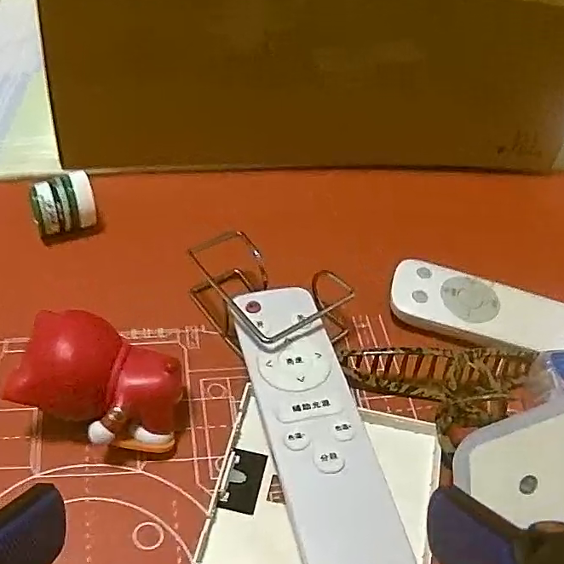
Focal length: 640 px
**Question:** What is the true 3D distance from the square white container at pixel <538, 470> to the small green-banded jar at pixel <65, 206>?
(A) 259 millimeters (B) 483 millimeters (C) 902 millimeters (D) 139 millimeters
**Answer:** A

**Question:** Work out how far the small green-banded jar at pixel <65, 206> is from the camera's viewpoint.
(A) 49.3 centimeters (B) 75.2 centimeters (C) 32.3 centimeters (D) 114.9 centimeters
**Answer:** C

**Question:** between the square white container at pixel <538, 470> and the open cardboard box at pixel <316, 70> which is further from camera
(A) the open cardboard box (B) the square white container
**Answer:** A

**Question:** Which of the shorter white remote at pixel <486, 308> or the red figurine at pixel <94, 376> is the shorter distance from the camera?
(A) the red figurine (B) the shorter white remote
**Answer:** A

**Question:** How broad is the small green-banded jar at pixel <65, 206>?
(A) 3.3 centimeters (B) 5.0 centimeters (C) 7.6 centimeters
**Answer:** A

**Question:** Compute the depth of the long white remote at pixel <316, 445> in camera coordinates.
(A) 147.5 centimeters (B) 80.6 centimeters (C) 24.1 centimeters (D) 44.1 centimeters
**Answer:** C

